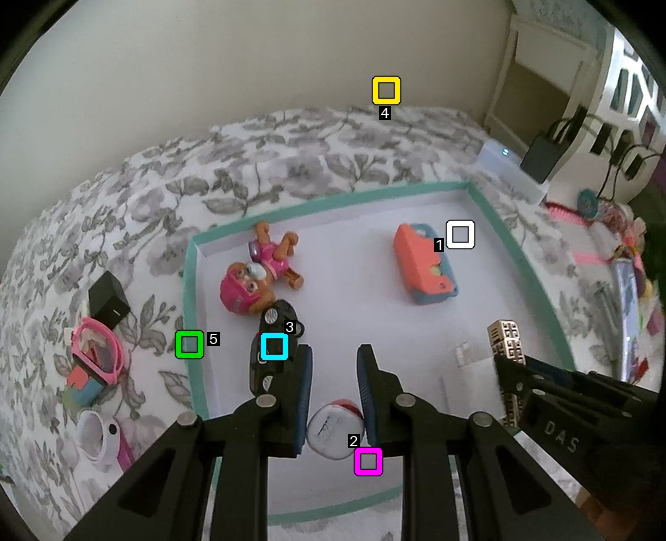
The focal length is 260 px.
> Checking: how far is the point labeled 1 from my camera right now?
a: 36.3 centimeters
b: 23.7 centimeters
b
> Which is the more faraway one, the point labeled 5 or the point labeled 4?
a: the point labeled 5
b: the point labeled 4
b
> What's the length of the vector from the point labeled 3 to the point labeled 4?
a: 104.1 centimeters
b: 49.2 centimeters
b
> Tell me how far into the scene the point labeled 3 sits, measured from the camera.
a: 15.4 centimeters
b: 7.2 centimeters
a
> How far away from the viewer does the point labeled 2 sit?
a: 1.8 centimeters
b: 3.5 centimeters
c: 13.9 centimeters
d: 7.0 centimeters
c
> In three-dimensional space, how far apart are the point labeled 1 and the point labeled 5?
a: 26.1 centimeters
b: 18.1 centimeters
a
